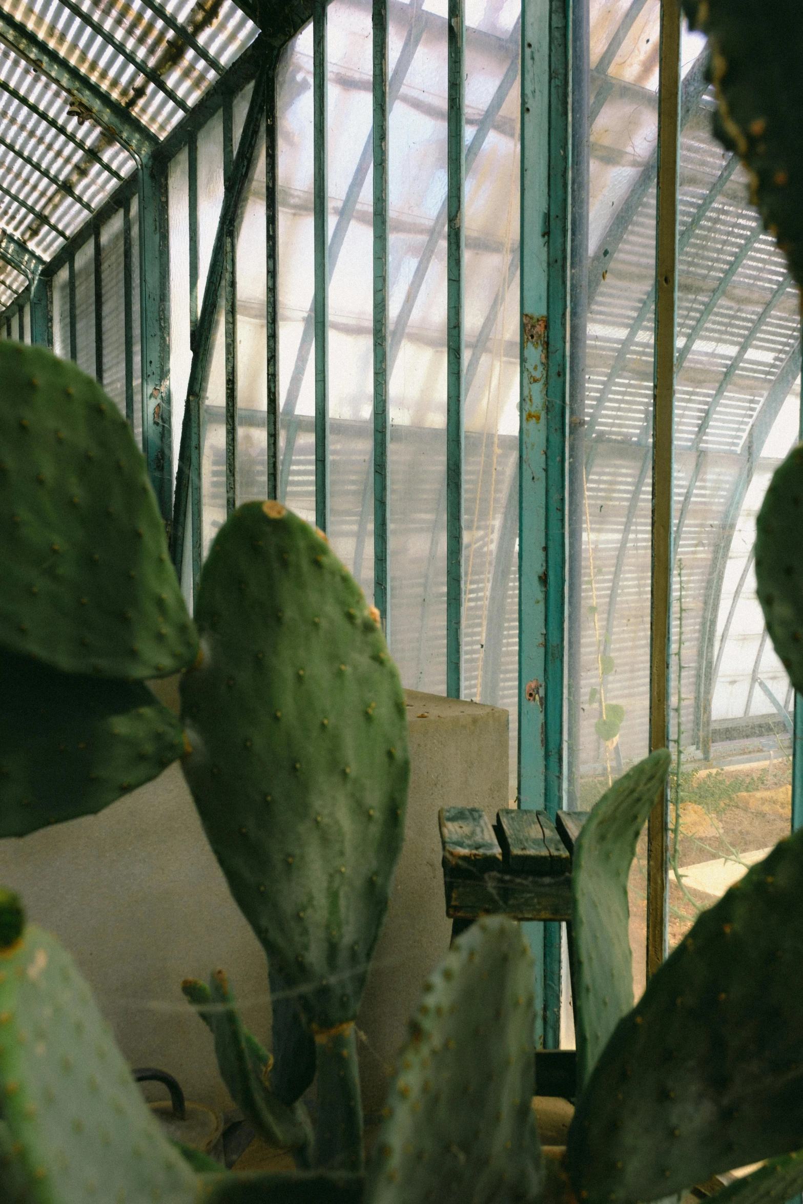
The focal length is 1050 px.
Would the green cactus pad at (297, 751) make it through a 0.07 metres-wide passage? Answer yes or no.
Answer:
No.
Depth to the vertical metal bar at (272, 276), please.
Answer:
Approximately 2.36 metres.
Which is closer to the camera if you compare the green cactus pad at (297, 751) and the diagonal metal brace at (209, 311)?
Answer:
The green cactus pad.
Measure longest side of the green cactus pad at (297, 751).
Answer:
Approximately 0.39 metres.
